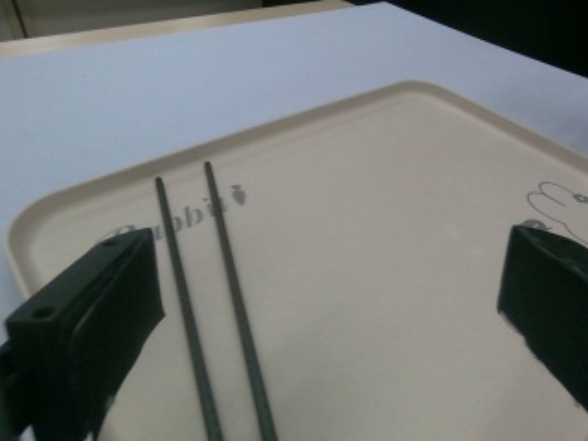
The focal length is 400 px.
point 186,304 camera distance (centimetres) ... 19.1
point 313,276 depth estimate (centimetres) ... 21.3
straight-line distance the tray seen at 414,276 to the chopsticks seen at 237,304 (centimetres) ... 9.8
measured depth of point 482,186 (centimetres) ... 29.1
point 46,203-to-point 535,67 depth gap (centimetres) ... 27.0
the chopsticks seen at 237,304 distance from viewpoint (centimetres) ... 19.4
